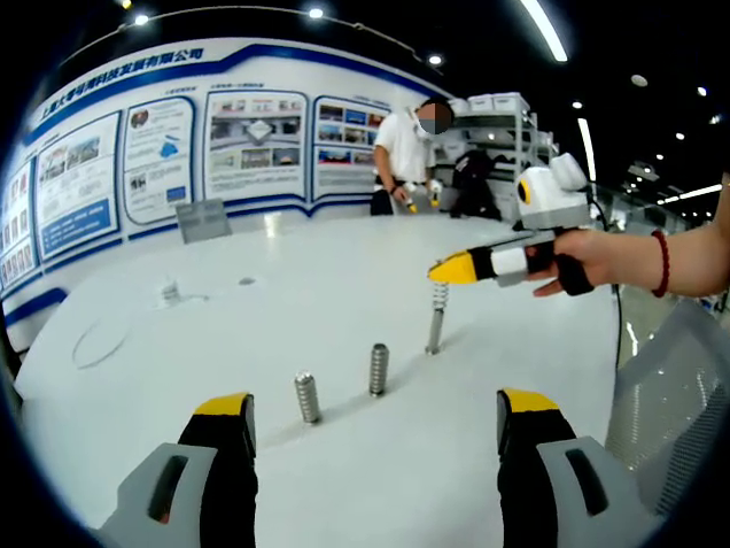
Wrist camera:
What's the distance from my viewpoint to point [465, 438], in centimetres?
16.0 cm.
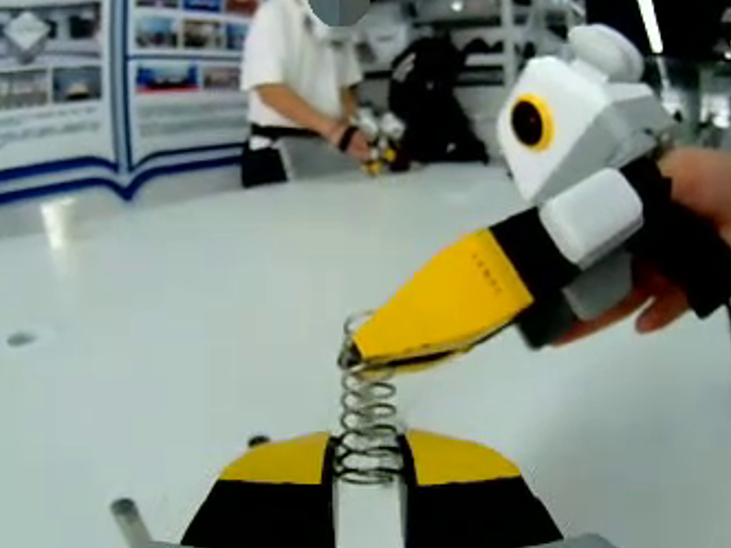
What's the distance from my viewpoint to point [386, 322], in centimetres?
12.4 cm.
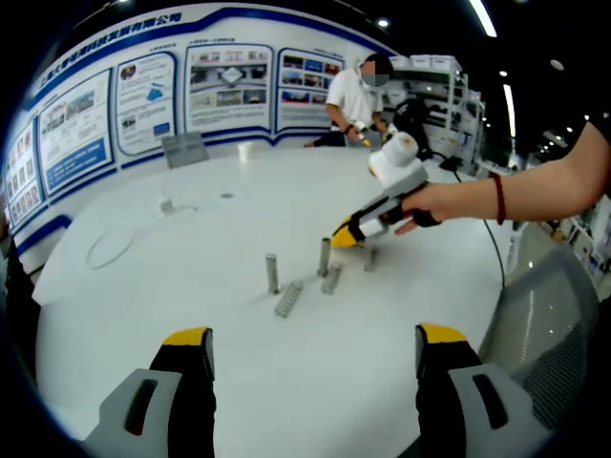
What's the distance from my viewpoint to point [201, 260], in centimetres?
29.1 cm.
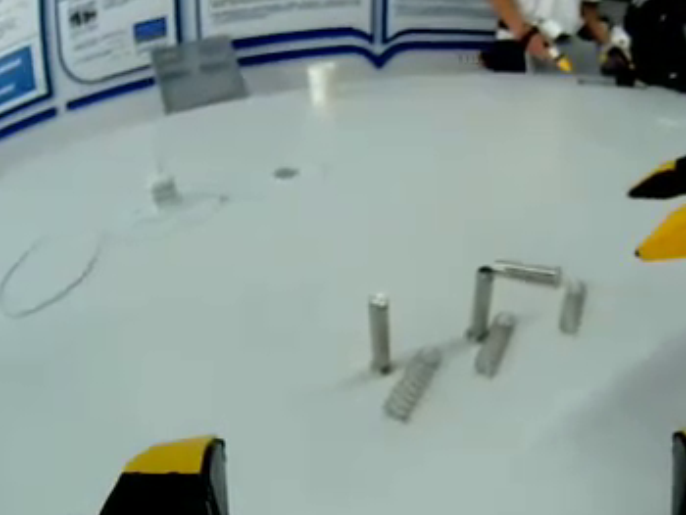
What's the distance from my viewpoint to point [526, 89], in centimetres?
102.8 cm.
